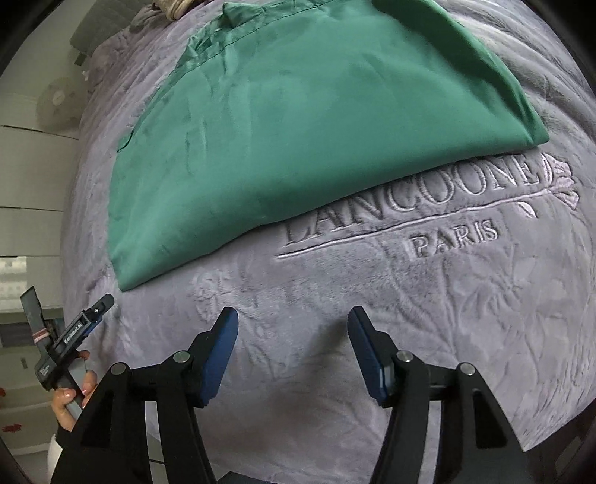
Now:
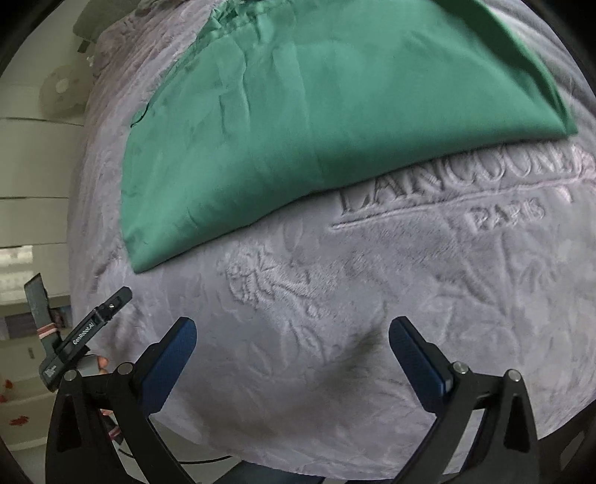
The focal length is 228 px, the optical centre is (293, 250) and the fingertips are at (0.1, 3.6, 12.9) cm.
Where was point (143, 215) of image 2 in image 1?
[126, 238]
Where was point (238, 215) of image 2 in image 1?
[199, 246]
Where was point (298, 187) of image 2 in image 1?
[245, 223]
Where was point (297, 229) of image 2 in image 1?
[248, 258]
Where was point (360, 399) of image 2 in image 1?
[305, 413]
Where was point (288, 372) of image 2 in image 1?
[245, 385]
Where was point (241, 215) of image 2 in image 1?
[202, 246]
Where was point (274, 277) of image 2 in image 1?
[230, 300]
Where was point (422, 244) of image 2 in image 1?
[356, 272]
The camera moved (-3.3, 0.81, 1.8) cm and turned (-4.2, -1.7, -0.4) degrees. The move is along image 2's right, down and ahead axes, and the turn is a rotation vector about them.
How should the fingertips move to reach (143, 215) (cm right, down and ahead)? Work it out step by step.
In image 1: (126, 238)
Lens distortion: too large to triangulate
Depth ≈ 22.0 cm
Right of the camera ≈ -17.3 cm
Down from the camera ≈ -4.1 cm
From the fingertips = (right, down, depth) − fingertips = (-17.3, -4.1, 22.0) − (0.1, 3.6, 12.9) = (-17.4, -7.7, 9.1) cm
Between the fingers? no
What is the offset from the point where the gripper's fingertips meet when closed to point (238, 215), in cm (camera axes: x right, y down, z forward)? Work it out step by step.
In image 1: (199, 246)
Lens distortion: too large to triangulate
Depth ≈ 16.6 cm
Right of the camera ≈ -4.1 cm
Down from the camera ≈ -2.7 cm
From the fingertips = (right, down, depth) − fingertips = (-4.1, -2.7, 16.6) − (0.1, 3.6, 12.9) = (-4.2, -6.3, 3.7) cm
Between the fingers? no
